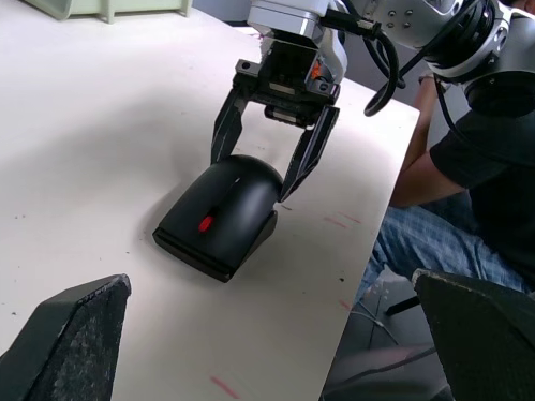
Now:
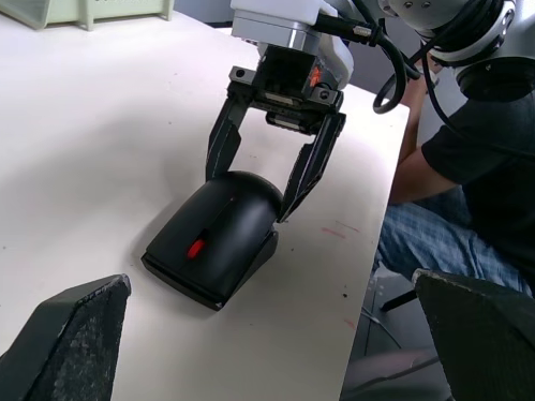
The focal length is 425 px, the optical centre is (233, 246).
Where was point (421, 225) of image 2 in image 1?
[428, 229]
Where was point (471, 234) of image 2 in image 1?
[476, 240]
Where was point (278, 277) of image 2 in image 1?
[278, 258]
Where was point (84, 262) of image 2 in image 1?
[97, 233]
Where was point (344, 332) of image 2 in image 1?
[338, 312]
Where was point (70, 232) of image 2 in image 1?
[85, 206]
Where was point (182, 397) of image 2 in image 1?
[182, 357]
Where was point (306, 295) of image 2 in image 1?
[304, 276]
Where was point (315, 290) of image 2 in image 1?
[313, 272]
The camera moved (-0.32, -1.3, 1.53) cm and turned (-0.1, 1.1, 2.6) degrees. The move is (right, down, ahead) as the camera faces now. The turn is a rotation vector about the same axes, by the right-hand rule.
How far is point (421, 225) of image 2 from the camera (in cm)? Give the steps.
Match in image 1: (428, 229)
Lens distortion: small
Corrected for the turn = (428, 229) rotated by (0.1, -1.1, -2.6) degrees = (417, 220)
Shift in y = 220 - 225 = -5 px, too small to triangulate
Depth by eye ≈ 91.3 cm
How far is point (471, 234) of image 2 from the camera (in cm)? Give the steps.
Match in image 1: (476, 240)
Lens distortion: small
Corrected for the turn = (476, 240) rotated by (0.1, -1.1, -2.6) degrees = (465, 229)
Shift in x = 465 - 471 = -6 px, too small to triangulate
Depth by eye ≈ 91.6 cm
